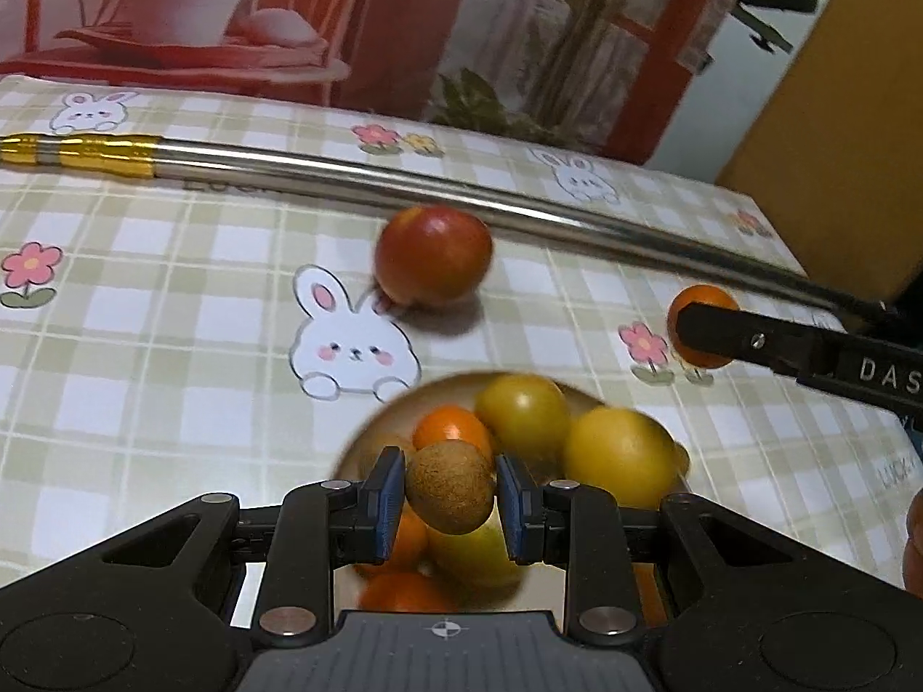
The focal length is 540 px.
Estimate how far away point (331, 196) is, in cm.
36.4
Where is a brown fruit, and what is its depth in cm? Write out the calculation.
Location: (448, 477)
Edge pixels: (449, 440), (449, 534)
Span in the image = 534 - 440 = 94 px
Actual span ~ 2.6 cm
Distance from the camera = focal length * actual span / span in the image = 540 * 2.6 / 94 = 14.9 cm
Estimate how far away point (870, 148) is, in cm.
50.0
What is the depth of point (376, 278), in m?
0.31
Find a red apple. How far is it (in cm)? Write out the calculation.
Location: (431, 258)
Edge pixels: (375, 256), (491, 256)
Span in the image = 491 - 375 = 116 px
Actual span ~ 6.6 cm
Distance from the camera = focal length * actual span / span in the image = 540 * 6.6 / 116 = 30.7 cm
